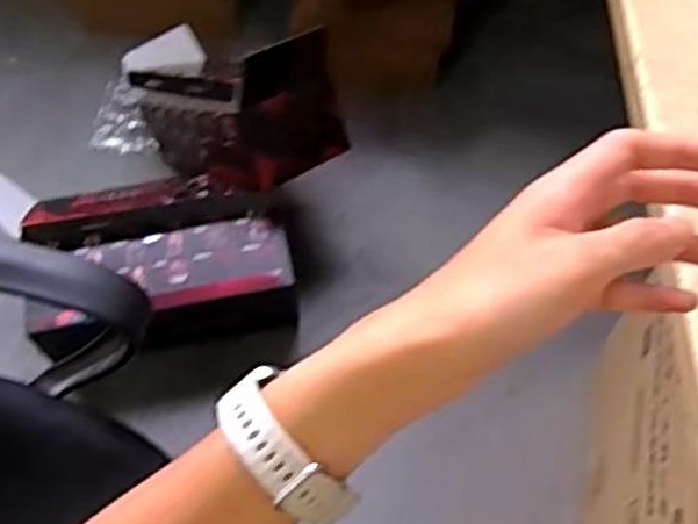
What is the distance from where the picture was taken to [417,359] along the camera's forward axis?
12.01 inches

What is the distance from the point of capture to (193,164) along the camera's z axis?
1273mm

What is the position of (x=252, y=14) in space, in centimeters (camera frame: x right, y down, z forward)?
(-19.4, -48.7, 150.6)

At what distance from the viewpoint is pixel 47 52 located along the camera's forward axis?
145.2 cm

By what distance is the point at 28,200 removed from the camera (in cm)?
117.7

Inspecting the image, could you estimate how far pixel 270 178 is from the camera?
109.6 cm

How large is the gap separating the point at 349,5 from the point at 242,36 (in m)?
0.397

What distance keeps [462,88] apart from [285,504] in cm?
132.9

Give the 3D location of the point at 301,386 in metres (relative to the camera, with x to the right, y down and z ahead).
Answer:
(-0.020, 0.048, 0.314)

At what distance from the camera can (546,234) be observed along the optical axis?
311mm

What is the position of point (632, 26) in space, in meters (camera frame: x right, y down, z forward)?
(0.190, -0.162, 0.549)

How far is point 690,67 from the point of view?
0.530 m

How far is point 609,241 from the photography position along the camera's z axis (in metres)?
0.306

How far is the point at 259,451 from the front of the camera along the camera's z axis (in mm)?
311
